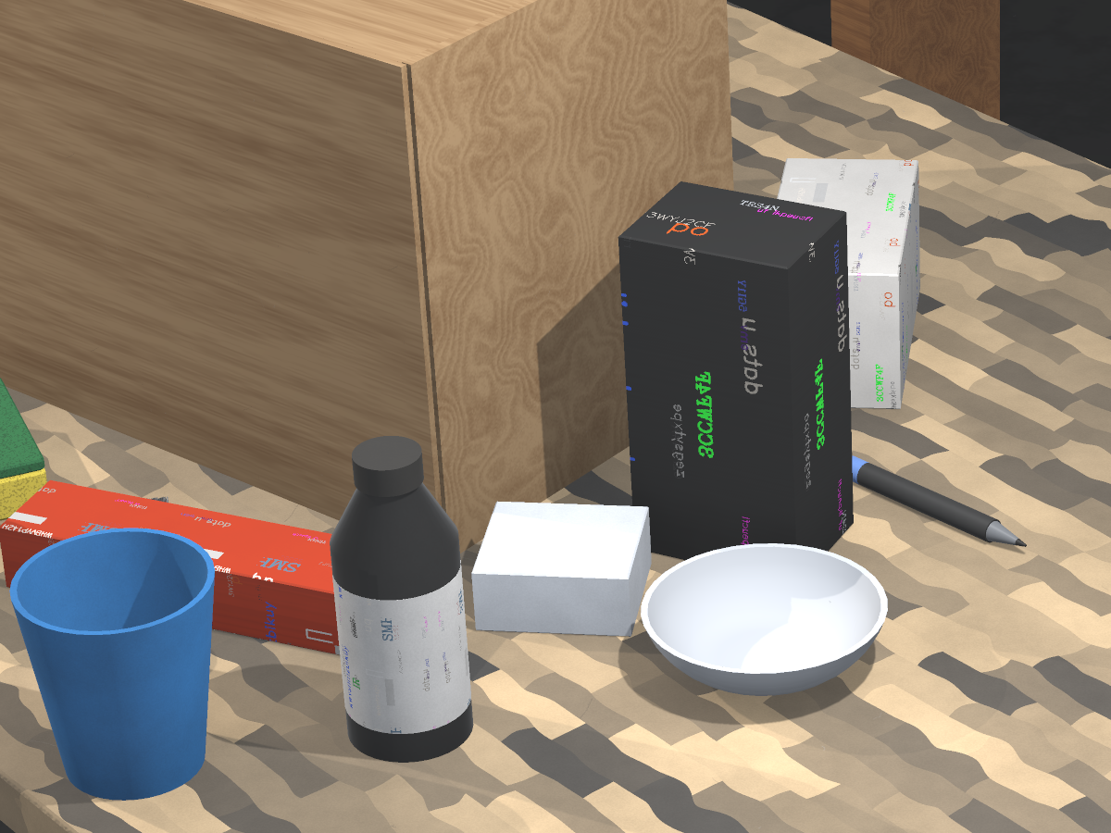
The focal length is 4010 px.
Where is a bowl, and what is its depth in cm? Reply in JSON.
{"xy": [764, 616], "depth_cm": 182.9}
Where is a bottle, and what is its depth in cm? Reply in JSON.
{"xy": [400, 610], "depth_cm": 171.2}
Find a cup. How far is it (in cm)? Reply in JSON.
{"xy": [124, 677], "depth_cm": 169.5}
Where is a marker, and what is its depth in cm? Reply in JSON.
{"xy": [931, 503], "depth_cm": 190.0}
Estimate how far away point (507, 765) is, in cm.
174.3
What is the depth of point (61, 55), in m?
1.931
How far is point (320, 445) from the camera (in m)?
1.922
